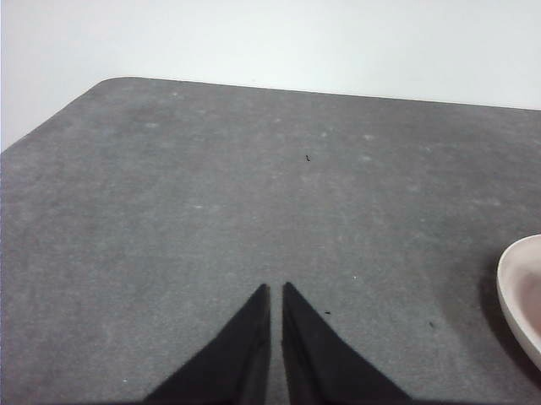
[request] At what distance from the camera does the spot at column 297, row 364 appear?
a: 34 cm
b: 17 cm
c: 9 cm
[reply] c
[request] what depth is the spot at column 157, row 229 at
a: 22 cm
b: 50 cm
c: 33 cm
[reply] c
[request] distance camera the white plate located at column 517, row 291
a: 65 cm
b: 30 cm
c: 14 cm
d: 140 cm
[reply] b
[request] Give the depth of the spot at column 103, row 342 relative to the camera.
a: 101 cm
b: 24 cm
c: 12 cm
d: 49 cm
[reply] b
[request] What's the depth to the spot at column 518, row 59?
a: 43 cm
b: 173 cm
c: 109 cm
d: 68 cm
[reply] d
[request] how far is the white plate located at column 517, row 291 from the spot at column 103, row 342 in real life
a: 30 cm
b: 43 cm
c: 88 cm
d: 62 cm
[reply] a
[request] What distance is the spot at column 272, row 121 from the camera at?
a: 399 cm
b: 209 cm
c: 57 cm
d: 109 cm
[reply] c
